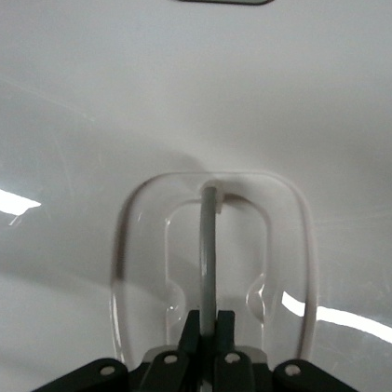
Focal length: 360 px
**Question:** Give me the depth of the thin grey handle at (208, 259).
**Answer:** 0.157 m.

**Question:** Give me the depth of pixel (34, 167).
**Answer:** 0.180 m.

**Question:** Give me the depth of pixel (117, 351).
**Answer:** 0.190 m.

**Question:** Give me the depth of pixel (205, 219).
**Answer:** 0.161 m.

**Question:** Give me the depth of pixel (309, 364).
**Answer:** 0.108 m.

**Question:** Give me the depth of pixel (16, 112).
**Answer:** 0.176 m.

